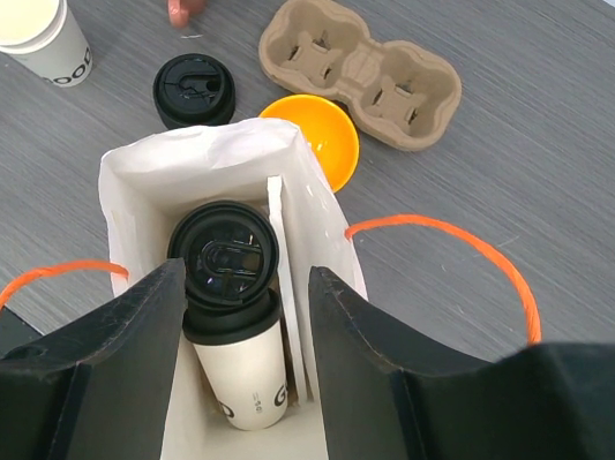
Prompt: If a robot sorting these two by position mixed up its rule and ordered them right-to-left instead of left-to-right, which comes first, the black lid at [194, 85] or the brown pulp cup carrier?
Response: the brown pulp cup carrier

Prompt: If x increases rightward in the image, is the image x of the black lid minus the image x of the brown pulp cup carrier positive or negative?
Response: negative

